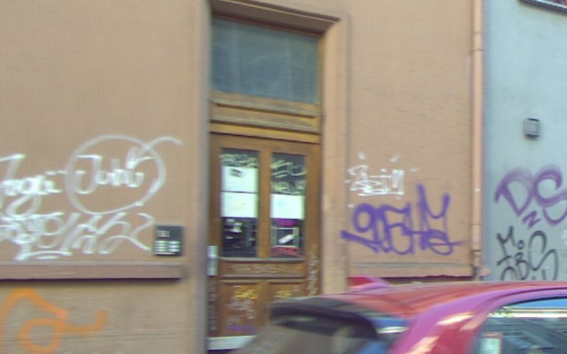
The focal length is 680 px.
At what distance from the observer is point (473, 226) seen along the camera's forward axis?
6926 millimetres

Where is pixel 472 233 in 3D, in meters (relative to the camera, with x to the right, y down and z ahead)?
(1.95, 0.54, 6.90)

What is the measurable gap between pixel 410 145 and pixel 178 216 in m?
2.34

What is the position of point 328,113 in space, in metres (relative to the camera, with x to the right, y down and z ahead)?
(0.44, -0.57, 6.54)

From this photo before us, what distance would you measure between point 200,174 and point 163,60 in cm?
93

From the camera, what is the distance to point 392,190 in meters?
6.68

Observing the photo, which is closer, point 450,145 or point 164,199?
point 164,199

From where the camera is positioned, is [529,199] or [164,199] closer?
[164,199]

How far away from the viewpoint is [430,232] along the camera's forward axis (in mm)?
6777

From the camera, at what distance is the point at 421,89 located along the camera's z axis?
6876 mm

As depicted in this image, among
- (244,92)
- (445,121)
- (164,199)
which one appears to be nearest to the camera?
(164,199)

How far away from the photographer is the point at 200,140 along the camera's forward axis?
6.20 m

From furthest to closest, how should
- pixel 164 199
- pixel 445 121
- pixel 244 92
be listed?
pixel 445 121 > pixel 244 92 > pixel 164 199

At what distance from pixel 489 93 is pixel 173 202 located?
3588 millimetres

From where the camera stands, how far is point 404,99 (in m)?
6.80

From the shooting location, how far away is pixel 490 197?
284 inches

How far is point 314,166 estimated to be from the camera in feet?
21.7

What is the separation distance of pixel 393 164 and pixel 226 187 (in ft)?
5.32

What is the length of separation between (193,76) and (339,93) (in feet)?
4.33

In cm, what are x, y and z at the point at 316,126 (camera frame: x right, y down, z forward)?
(32, -46, 660)

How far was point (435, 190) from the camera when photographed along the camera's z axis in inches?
268

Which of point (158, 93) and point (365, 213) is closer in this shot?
point (158, 93)

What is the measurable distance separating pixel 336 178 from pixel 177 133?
146 centimetres
